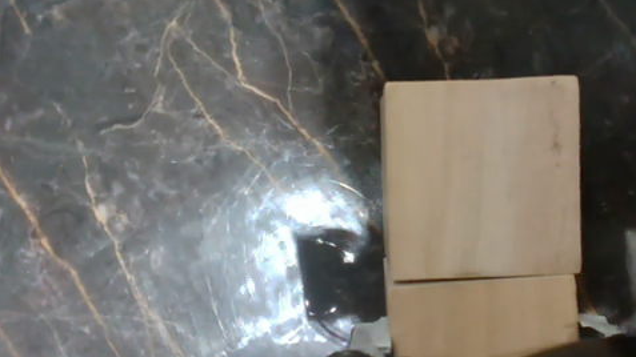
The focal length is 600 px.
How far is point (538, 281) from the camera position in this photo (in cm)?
17.8

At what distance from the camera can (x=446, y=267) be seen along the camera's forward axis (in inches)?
7.09

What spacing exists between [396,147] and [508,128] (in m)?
0.034

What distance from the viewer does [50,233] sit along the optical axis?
247 millimetres

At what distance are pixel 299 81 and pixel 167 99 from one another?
0.170 ft

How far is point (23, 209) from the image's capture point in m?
0.248

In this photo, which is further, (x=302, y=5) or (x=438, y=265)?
(x=302, y=5)

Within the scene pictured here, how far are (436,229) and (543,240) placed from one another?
33mm

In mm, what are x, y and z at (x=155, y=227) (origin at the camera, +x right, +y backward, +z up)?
(-64, -245, -19)

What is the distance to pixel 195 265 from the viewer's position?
244 millimetres

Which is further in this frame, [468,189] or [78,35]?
[78,35]

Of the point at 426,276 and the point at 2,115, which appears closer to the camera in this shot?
the point at 426,276

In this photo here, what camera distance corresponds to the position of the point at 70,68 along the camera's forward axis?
0.804ft

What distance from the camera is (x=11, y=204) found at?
248mm

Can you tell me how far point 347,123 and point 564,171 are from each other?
9.0cm

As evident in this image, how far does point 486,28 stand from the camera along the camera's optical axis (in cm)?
23.4

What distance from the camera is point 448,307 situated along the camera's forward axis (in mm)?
180

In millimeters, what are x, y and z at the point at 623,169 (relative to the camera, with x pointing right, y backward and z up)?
(121, -232, 4)

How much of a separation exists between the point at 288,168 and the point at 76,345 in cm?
11.0

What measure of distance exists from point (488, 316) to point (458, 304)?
1.0cm

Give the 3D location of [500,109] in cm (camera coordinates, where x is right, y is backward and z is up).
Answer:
(5.5, -17.8, 2.1)
